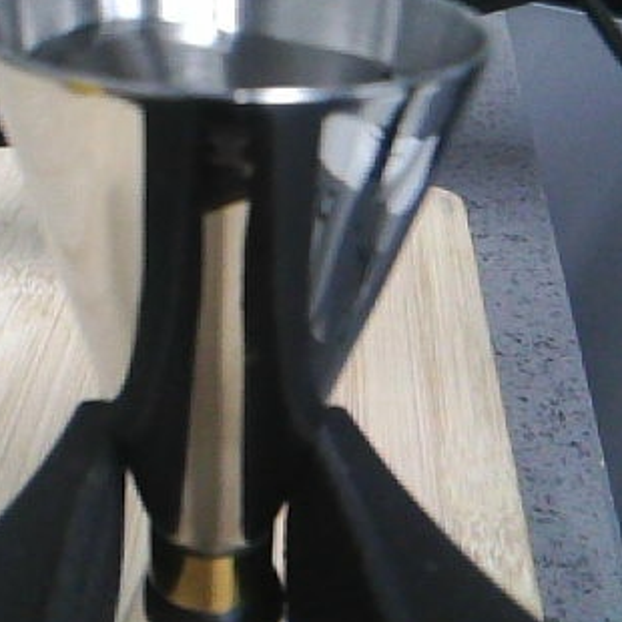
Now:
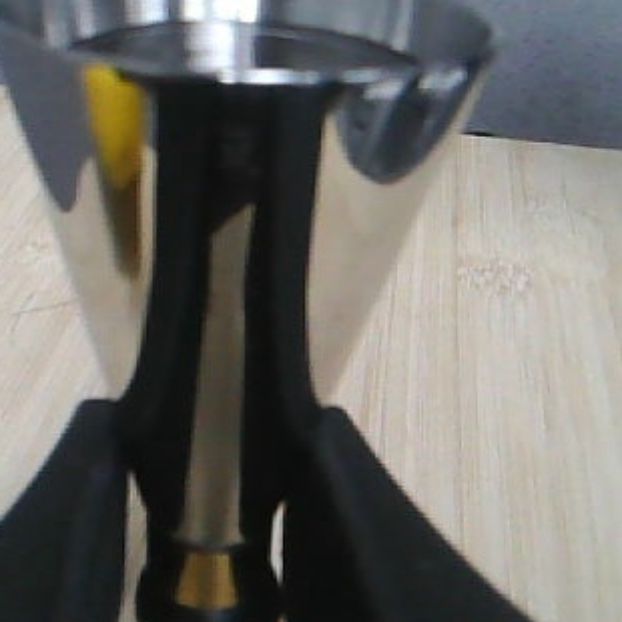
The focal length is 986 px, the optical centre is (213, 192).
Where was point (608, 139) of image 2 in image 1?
hidden
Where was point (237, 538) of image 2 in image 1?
moved
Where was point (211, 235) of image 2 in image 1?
moved
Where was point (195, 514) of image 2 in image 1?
moved
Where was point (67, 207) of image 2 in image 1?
moved
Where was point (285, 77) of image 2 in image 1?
moved
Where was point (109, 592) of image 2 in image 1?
on the gripper
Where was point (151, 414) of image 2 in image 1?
on the gripper
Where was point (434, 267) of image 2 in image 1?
hidden
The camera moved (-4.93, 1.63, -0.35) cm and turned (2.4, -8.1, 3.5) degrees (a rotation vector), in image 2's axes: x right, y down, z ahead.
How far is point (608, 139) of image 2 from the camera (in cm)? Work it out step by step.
In image 1: hidden, so can't triangulate
Depth ~ 38.4 cm
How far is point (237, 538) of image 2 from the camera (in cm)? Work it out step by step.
In image 1: it moved, so can't triangulate
Depth ~ 10.5 cm
